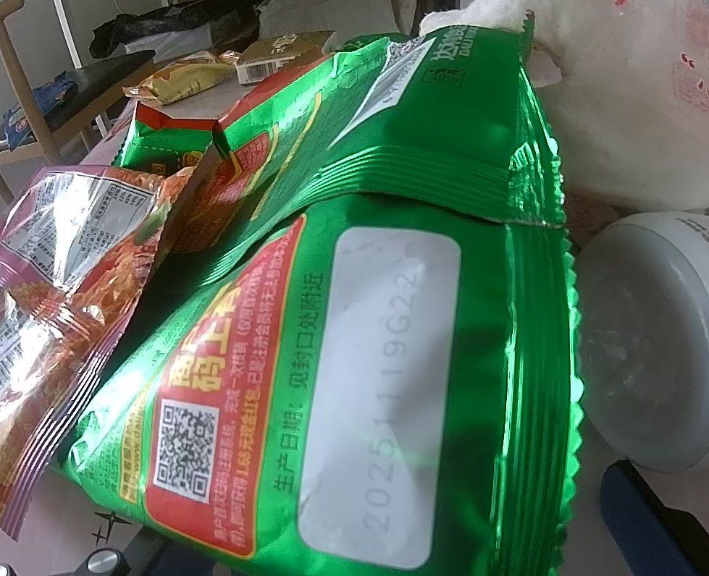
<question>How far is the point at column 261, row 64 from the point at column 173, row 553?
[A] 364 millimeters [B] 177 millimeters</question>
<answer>[A] 364 millimeters</answer>
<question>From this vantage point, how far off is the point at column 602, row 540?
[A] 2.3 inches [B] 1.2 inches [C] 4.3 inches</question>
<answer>[C] 4.3 inches</answer>
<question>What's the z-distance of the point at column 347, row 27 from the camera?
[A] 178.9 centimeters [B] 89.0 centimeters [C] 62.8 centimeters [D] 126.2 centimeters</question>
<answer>[D] 126.2 centimeters</answer>
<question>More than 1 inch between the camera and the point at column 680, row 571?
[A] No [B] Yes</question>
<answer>[B] Yes</answer>
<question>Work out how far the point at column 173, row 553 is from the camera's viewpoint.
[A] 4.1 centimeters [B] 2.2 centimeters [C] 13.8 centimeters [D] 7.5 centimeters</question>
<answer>[D] 7.5 centimeters</answer>
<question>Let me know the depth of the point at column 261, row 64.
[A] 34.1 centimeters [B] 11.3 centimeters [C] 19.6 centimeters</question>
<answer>[A] 34.1 centimeters</answer>
